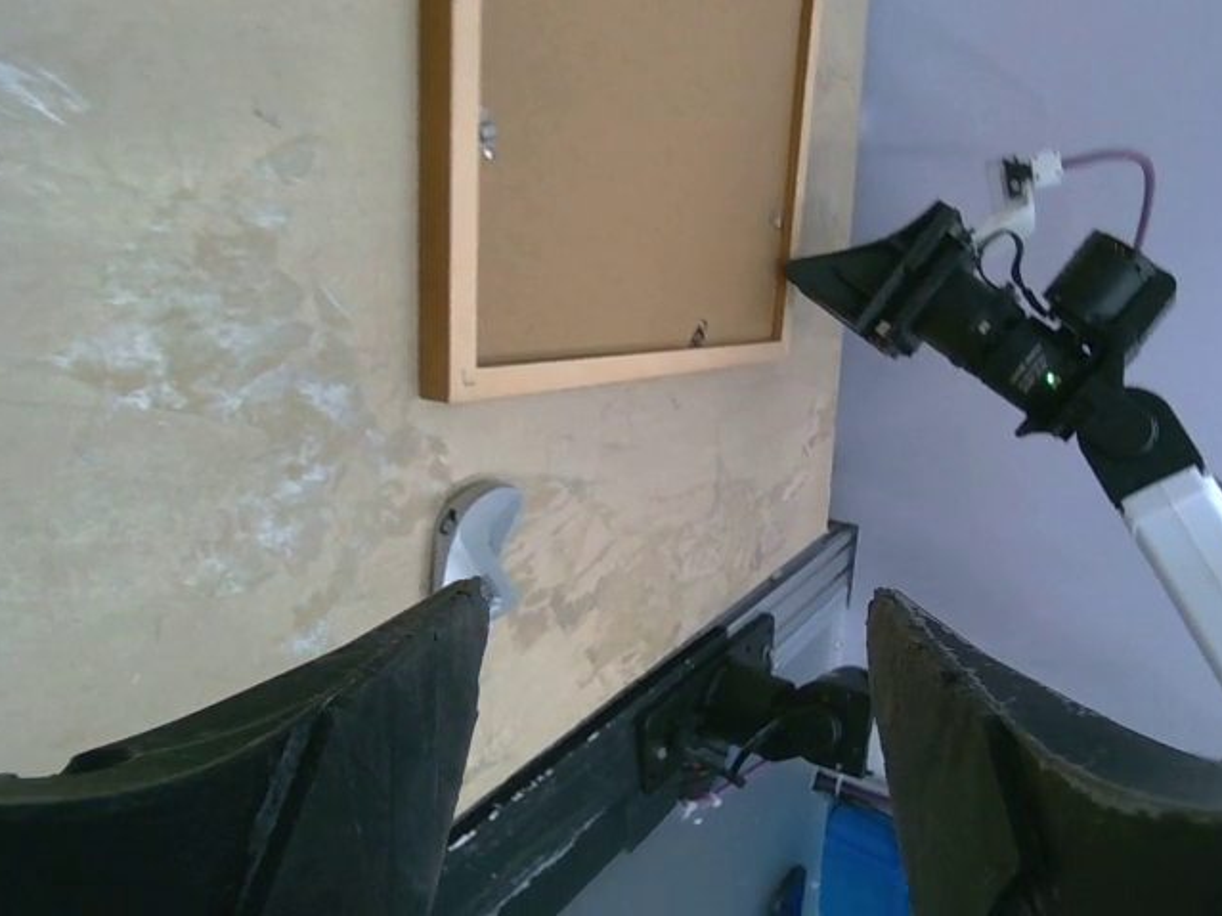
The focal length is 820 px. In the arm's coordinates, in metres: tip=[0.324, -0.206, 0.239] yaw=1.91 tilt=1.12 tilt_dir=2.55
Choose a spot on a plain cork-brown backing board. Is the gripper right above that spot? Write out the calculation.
Plain cork-brown backing board: at (605, 245)
Where the gripper would land: (90, 436)
Offset right in the image ≈ 0.249 m
Offset up in the image ≈ 0.057 m
Image right, in the arm's axes = (cos(yaw), sin(yaw)) = (cos(1.91), sin(1.91)) = (-0.333, 0.943)
Image up, in the arm's axes = (-sin(yaw), cos(yaw)) = (-0.943, -0.333)
Move = offset right × image right + offset up × image up = 0.249 × (-0.333, 0.943) + 0.057 × (-0.943, -0.333) = (-0.137, 0.216) m
Goal = tip + move = (0.324, -0.206) + (-0.137, 0.216) = (0.187, 0.010) m
Distance to move = √((-0.137)² + 0.216²) = 0.256 m
Lined up (within 0.02 m)? 0.256 ≥ 0.02, so no
